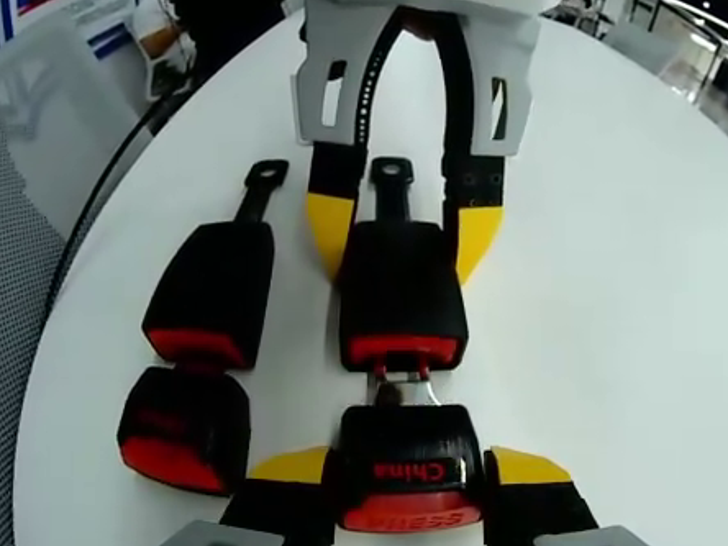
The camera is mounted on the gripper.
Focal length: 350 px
From this vantage point, how far off is point 671,327? Roughly is fine. Don't use digits.
Answer:
One hundred fifty-nine millimetres
Taking depth into account, what's the distance between point 253,461 and point 671,327? Roughly is fine. Don't use digits.
Answer:
Two hundred fifty-four millimetres
How far into the scene is point 253,461, counting from the camera? Roughly is fine. Don't use digits.
Answer:
One hundred twenty-four millimetres
the depth at point 651,51? Roughly is fine. Don't use digits.
Answer:
Seven hundred seventy-five millimetres
Can you tell if point 251,46 is more than 700 millimetres away from the camera?
Answer:
No
Please compute the straight-line distance between point 251,46 and point 499,341. Roughly is fine. Don't use digits.
Answer:
Five hundred ninety-five millimetres
please estimate depth for point 184,195
Roughly is fine. Don't use digits.
Answer:
Two hundred twenty-eight millimetres
Verify: point 499,341 has smaller depth from the camera than point 579,56.
Answer:
Yes
